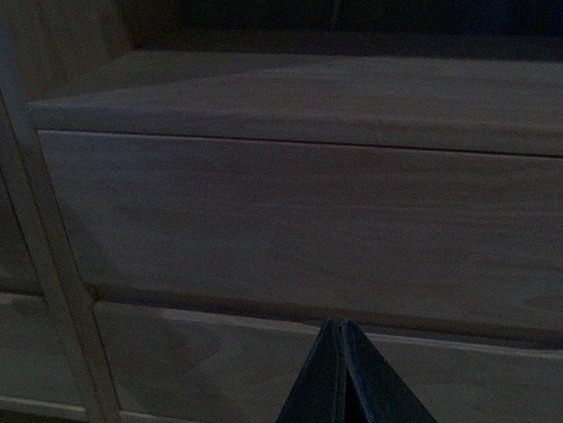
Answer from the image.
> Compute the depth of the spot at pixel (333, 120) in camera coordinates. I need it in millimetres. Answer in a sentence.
The range from the camera to the spot at pixel (333, 120) is 298 millimetres.
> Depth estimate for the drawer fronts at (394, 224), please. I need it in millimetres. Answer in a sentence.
In this image, the depth of the drawer fronts at (394, 224) is roughly 323 millimetres.
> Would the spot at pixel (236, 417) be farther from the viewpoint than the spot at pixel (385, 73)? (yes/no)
yes
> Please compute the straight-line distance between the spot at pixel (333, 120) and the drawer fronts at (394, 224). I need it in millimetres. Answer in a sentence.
Measured in 3D, the distance from the spot at pixel (333, 120) to the drawer fronts at (394, 224) is 82 millimetres.
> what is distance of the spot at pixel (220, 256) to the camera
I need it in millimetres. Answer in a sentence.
In this image, the depth of the spot at pixel (220, 256) is roughly 365 millimetres.
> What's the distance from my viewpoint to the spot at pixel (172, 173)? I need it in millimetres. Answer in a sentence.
The distance between the camera and the spot at pixel (172, 173) comes out to 336 millimetres.
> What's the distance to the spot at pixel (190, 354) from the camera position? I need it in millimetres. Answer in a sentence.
The depth at the spot at pixel (190, 354) is 431 millimetres.
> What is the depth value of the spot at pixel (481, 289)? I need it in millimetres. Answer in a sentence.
Along the camera's viewing axis, the spot at pixel (481, 289) is 337 millimetres out.
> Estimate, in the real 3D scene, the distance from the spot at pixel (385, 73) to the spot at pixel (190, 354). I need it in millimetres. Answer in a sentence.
The estimated distance from the spot at pixel (190, 354) to the spot at pixel (385, 73) is 293 millimetres.
